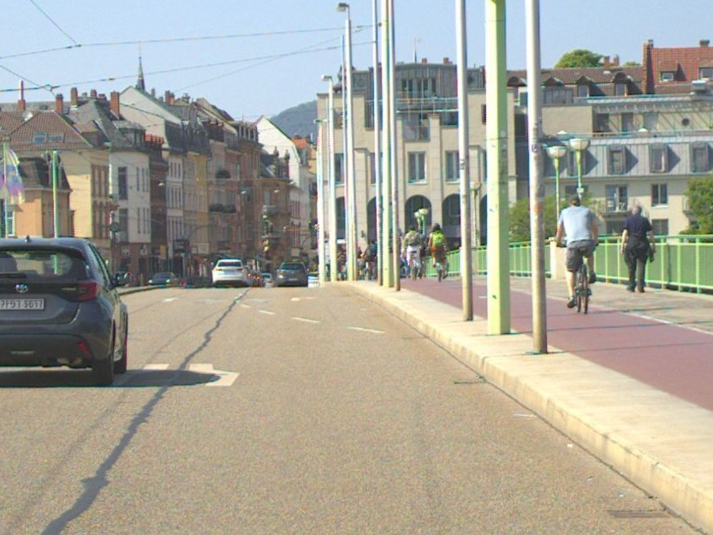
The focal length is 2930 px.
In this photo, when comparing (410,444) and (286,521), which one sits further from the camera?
(410,444)

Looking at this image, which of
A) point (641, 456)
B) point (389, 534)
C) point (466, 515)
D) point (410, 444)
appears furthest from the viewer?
point (410, 444)

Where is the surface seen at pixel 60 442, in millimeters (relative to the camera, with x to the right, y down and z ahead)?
(-1990, 1169, 19696)

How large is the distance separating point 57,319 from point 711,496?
544 inches

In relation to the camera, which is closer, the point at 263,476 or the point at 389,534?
the point at 389,534

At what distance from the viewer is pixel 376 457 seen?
18.5m

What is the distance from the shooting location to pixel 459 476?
1714 cm

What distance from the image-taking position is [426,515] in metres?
14.9

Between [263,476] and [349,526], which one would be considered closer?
[349,526]

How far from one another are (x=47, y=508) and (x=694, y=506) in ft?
11.2

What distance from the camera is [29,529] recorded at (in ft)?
46.7

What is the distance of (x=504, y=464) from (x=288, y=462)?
4.36 ft

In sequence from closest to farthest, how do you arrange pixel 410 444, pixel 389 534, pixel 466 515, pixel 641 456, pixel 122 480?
pixel 389 534 → pixel 466 515 → pixel 122 480 → pixel 641 456 → pixel 410 444

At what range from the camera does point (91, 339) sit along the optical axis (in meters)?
28.2

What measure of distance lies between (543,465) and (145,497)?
125 inches

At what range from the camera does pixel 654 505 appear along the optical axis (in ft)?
51.2

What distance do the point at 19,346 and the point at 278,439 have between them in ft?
29.4

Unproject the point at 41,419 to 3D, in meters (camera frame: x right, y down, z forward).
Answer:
(-2.33, 1.12, 21.63)

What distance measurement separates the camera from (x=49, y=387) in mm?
26652

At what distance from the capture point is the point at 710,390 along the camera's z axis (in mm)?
21774

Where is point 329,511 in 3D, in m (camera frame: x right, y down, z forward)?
(-0.15, 1.26, 15.28)

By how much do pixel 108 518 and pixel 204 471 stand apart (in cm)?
275

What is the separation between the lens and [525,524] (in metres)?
14.6
